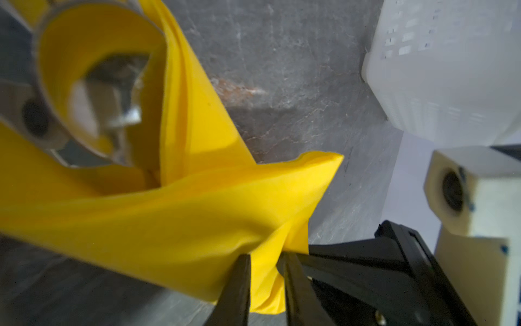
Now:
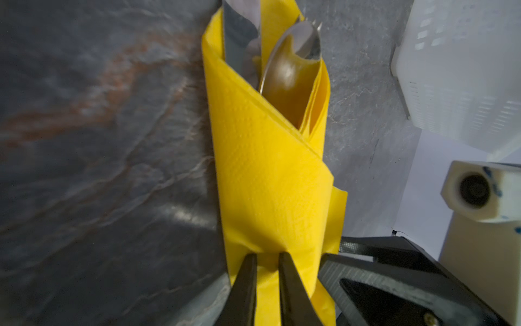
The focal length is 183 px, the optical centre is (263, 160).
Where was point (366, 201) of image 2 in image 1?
[343, 208]
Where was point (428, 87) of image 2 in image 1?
[398, 95]
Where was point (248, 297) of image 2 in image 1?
on the gripper
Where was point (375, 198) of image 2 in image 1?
[354, 203]
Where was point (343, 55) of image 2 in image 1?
[298, 73]
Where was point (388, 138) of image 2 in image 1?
[364, 144]
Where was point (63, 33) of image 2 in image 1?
out of view
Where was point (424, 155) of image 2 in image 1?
[408, 151]
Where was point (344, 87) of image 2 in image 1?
[303, 105]
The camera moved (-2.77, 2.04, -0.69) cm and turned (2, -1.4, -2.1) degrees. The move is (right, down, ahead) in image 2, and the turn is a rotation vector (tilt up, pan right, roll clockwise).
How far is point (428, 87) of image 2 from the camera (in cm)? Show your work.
In image 1: (398, 95)
Lens distortion: small
With the camera's turn undone = (398, 95) rotated by (-2, 1.4, 2.1) degrees = (406, 106)
Parallax in x = 406 - 428 = -22 px
Pixels from centre = 406 - 263 = 143 px
Depth = (focal length · move right - pixels from centre · move ahead) / parallax = (183 · (-2.77) - 143 · (-0.69)) / (-22) = (-506.91 - (-98.67)) / (-22) = -408.24 / (-22) = 18.6 cm
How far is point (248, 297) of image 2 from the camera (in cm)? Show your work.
In image 1: it moves with the camera, so can't triangulate
Estimated depth ≈ 6.5 cm
